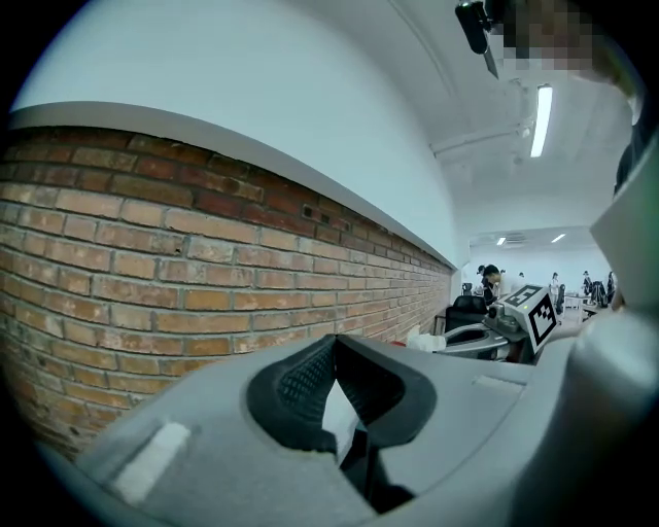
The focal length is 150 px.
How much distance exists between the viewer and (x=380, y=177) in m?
0.562

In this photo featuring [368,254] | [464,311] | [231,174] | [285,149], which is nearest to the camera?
[285,149]

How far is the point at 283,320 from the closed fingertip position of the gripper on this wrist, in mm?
379

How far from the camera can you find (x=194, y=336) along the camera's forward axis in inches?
10.94

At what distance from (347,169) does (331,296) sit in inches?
17.17

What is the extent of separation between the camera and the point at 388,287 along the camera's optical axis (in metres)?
0.846

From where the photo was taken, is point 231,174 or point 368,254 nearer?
point 231,174

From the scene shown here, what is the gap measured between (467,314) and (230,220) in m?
1.892

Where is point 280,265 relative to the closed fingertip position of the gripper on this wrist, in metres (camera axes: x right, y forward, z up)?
(-0.151, 0.331, 0.043)

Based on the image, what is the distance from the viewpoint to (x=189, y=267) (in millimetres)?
286

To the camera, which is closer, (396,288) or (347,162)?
(347,162)

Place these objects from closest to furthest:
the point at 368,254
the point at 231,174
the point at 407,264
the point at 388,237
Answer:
the point at 231,174, the point at 368,254, the point at 388,237, the point at 407,264

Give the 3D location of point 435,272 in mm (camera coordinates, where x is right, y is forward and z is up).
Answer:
(1217, 1599, -126)

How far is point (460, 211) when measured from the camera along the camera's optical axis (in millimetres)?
2449

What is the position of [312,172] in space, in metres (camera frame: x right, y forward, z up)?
(-0.045, 0.370, 0.231)

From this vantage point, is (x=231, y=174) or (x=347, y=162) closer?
(x=231, y=174)

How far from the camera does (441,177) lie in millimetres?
1737

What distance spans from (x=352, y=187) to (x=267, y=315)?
1.480 feet

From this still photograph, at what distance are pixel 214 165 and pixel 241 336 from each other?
1.495ft

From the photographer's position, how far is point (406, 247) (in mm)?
1025

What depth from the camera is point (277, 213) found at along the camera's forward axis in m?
0.436

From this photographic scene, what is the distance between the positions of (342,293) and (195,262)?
0.491 meters

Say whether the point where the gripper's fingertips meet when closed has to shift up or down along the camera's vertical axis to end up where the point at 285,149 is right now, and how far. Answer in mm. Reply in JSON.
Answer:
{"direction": "up", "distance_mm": 306}

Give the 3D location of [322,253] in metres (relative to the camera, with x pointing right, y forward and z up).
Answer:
(-0.025, 0.545, 0.027)

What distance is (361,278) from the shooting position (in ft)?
2.254

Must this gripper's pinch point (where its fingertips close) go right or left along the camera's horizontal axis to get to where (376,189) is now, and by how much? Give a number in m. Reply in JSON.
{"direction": "right", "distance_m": 0.164}

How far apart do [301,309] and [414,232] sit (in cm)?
69.9
